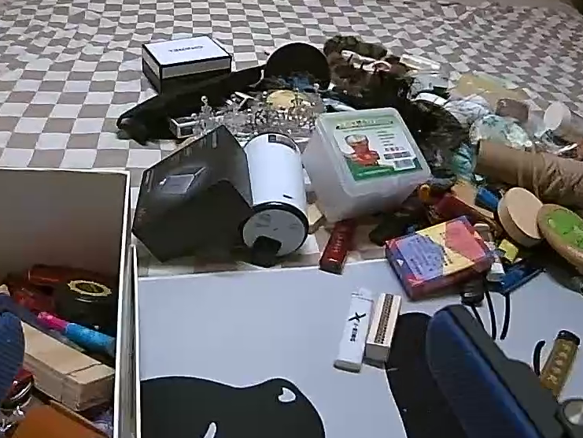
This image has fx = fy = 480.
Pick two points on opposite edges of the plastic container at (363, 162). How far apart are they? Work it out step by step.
True span ≈ 11.4 cm
Edge pixels: (307, 172), (418, 148)
Span in pixels = √((418 − 307)² + (172 − 148)²) = 114 px
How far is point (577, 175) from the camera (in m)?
0.439
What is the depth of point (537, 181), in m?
0.458
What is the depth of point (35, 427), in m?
0.200
